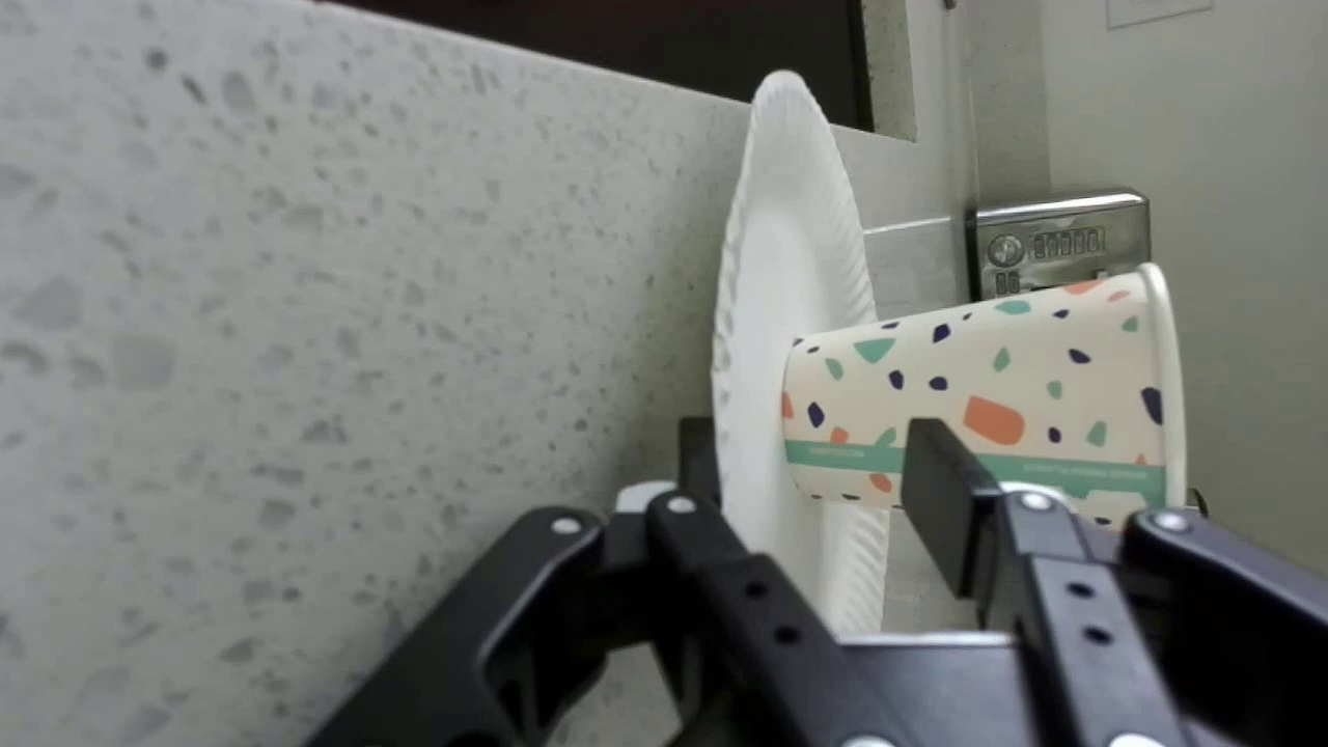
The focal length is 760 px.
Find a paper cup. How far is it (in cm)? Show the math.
Location: (922, 385)
Edges: (791, 469), (1181, 384)
Span in the image = sqrt((1181 - 791)**2 + (469 - 384)**2) = 399 px
True span ~ 11.0 cm
Depth = focal length * true span / span in the image = 760 * 11.0 / 399 = 21.0 cm
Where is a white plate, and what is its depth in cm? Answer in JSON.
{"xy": [772, 301], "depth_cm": 23.9}
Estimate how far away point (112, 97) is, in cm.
7.6
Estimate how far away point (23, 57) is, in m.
0.069
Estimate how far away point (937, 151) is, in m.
0.715
